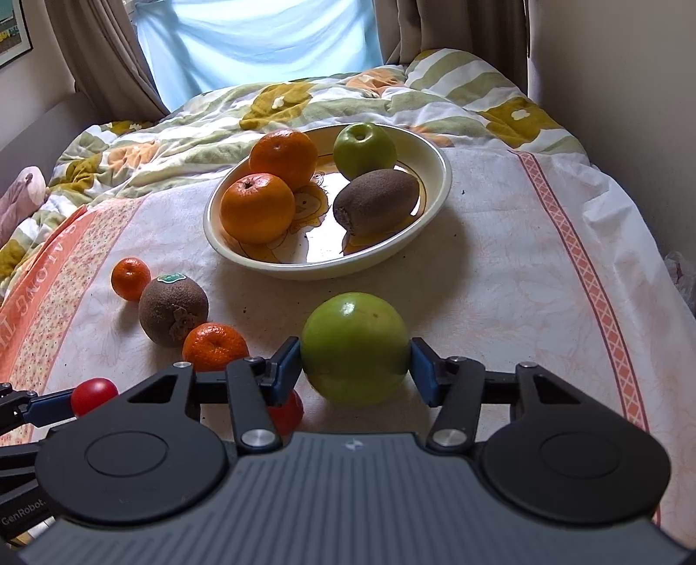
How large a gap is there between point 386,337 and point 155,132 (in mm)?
1458

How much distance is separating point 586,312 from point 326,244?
191 millimetres

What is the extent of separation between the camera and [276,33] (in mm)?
1182

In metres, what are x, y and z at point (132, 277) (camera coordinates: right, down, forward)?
(-0.183, 0.008, 0.226)

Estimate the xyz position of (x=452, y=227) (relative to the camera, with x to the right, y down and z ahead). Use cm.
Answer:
(7.7, -3.1, 24.0)

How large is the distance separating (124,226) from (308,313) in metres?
0.300

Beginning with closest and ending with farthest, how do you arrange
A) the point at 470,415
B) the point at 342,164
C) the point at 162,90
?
1. the point at 470,415
2. the point at 342,164
3. the point at 162,90

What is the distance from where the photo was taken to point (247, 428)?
6.1cm

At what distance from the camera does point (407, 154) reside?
28.5cm

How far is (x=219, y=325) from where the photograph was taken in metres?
0.177

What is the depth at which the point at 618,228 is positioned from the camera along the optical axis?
0.614 feet

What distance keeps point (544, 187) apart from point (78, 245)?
1.858 ft

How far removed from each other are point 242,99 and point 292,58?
0.473m

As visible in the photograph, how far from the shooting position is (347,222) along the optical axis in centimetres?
21.5

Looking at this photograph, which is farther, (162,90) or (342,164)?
(162,90)

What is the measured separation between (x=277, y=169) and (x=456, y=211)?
5.94 inches

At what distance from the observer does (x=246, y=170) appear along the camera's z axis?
0.960 ft

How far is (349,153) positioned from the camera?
250 mm

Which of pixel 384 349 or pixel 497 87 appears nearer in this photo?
pixel 384 349

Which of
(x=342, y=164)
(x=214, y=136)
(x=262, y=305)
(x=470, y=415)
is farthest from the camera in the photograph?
(x=214, y=136)

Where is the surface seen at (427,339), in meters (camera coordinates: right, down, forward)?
(0.044, 0.042, 0.182)

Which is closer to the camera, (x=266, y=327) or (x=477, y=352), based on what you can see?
(x=477, y=352)

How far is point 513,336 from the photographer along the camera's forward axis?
0.172 m
